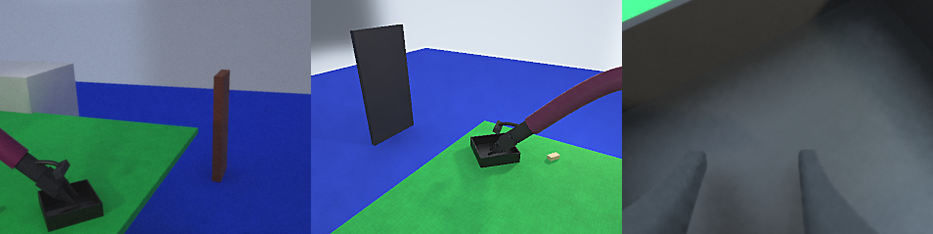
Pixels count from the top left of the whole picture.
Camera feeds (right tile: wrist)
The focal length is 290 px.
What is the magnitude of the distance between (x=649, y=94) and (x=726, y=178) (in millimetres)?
50

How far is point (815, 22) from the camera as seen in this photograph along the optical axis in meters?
0.140

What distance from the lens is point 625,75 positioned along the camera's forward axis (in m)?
0.108

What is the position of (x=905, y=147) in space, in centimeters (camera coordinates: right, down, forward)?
(5.0, 1.2, 11.5)

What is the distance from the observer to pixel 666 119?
0.124 metres

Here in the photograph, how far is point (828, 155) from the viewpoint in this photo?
0.378ft

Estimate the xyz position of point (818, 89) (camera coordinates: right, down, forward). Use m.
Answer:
(0.018, -0.012, 0.126)

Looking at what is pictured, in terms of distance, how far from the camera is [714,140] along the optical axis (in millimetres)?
120

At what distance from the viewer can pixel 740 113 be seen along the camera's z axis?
0.124m

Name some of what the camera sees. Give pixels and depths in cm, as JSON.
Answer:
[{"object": "tray", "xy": [787, 80], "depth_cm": 12.9}]

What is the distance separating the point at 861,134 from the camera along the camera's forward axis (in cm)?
11.8

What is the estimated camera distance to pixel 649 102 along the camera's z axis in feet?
0.419
